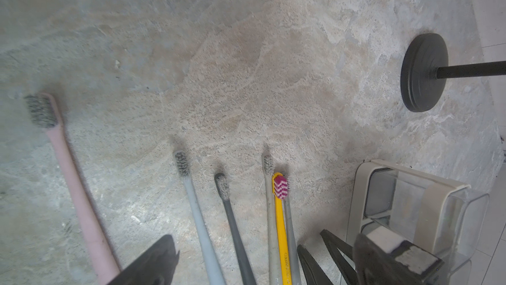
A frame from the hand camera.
offset fingertips→the black stand @ (425,71), gripper frame, all three axes
I need it in cm. right 24.2 / up 3.4 / forward 23.1
How far left or right of the fingertips is the yellow toothbrush @ (279,181) in cm? right 1.5
do i go right to grab the grey toothbrush @ (247,276)? No
